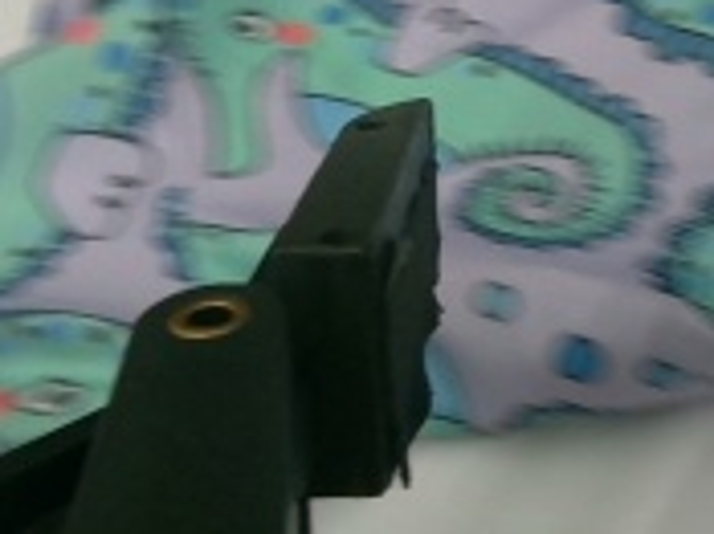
Compute the depth of the surface at (144, 287) in camera coordinates.
Answer: 19.8 centimetres
Depth ordering question: the surface at (671, 519) in front of the surface at (475, 140) relative to the camera?
Answer: yes
Find the distance between the surface at (259, 205) and the camera.
Answer: 19.7 centimetres
I'd like the distance from the camera to the surface at (63, 254).
Answer: 20.4 centimetres
does the camera sit more than 10 centimetres from the surface at (303, 14)
Answer: yes
Find out if the surface at (173, 148) is farther than 12 centimetres from the camera
Answer: yes
